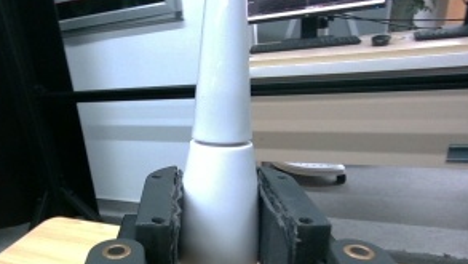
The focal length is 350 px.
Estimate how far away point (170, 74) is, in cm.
140.1
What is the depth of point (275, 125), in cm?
138.5
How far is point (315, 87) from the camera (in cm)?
97.8
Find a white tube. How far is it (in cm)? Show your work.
Position in the image: (218, 252)
Edge pixels: (186, 173), (256, 176)
Span in the image = sqrt((256 - 186)^2 + (176 - 173)^2) = 70 px
Real span ≈ 1.9 cm
Distance = focal length * real span / span in the image = 350 * 1.9 / 70 = 9.5 cm
